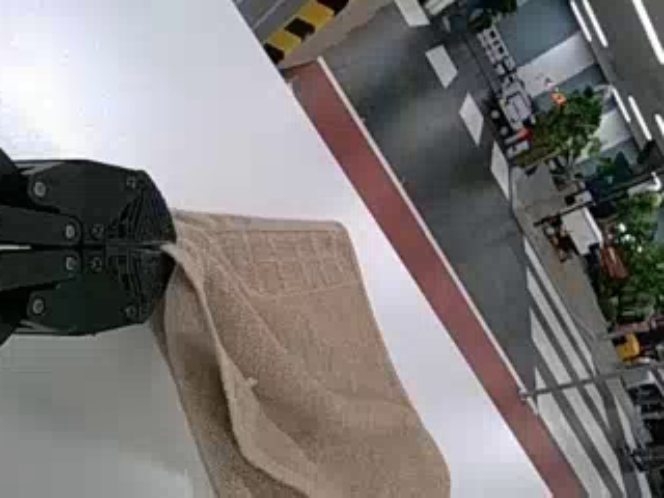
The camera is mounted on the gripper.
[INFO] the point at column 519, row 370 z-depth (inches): 142.8
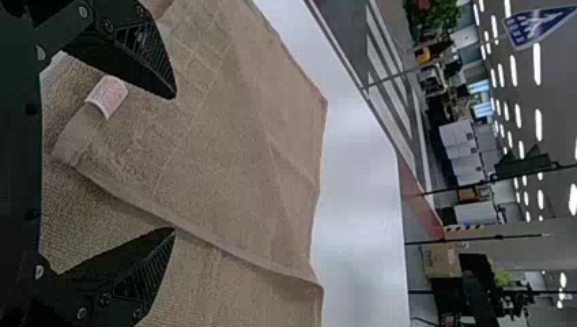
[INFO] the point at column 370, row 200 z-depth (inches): 26.2
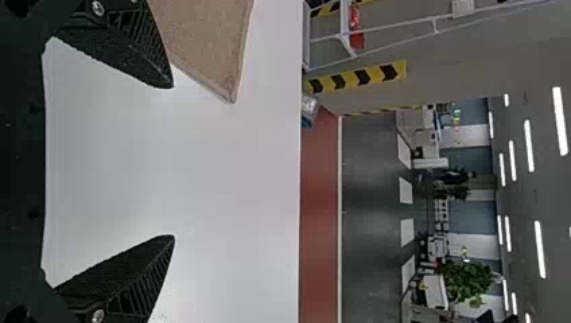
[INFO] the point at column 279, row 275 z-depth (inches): 18.1
